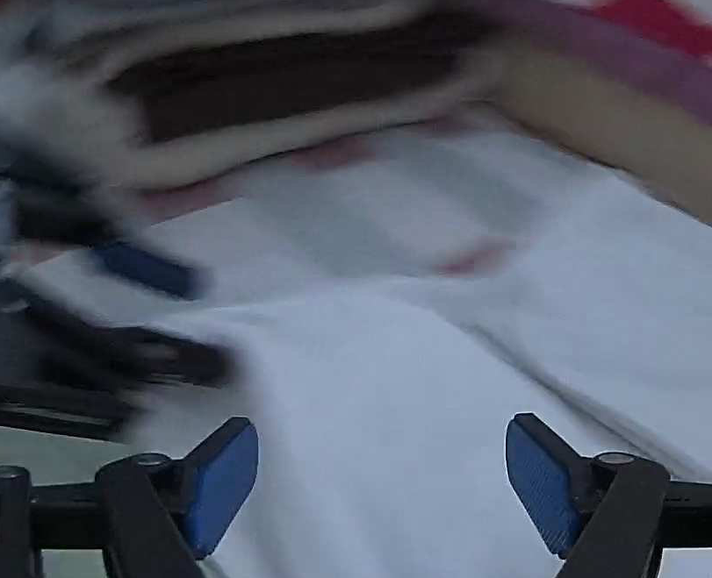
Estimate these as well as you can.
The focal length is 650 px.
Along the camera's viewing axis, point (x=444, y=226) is 49 centimeters out.
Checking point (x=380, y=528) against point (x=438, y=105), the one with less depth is point (x=380, y=528).
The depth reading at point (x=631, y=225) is 44 centimeters.
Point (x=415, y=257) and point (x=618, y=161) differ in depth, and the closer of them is point (x=415, y=257).
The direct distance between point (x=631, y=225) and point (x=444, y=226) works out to 14 centimeters.
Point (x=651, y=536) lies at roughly 7 centimeters from the camera.
